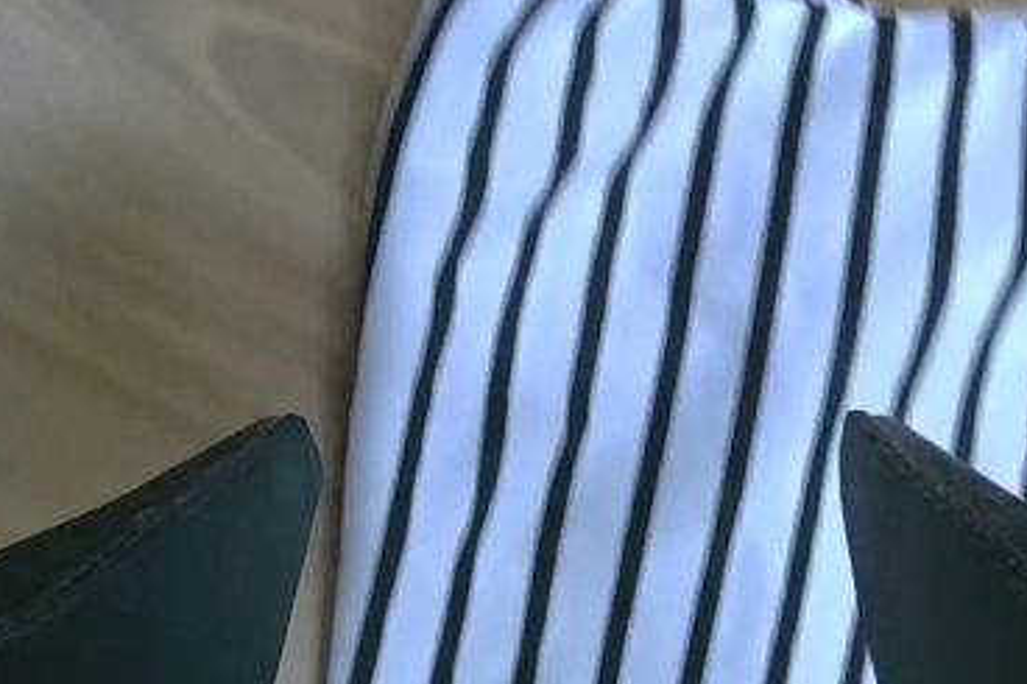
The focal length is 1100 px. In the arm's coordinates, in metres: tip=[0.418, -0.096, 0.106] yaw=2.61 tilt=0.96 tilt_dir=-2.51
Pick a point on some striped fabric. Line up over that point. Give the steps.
Striped fabric: at (701, 207)
Where the gripper would land: (386, 385)
Error right in the image ≈ 0.075 m
Error up in the image ≈ 0.037 m
Image right, in the arm's axes = (cos(yaw), sin(yaw)) = (cos(2.61), sin(2.61)) = (-0.862, 0.507)
Image up, in the arm's axes = (-sin(yaw), cos(yaw)) = (-0.507, -0.862)
Move = error right × image right + error up × image up = 0.075 × (-0.862, 0.507) + 0.037 × (-0.507, -0.862) = (-0.083, 0.006) m
Target = tip + move = (0.418, -0.096) + (-0.083, 0.006) = (0.335, -0.090) m
Length of the move = √((-0.083)² + 0.006²) = 0.083 m
Lined up already (within 0.02 m)? 0.083 ≥ 0.02, so no
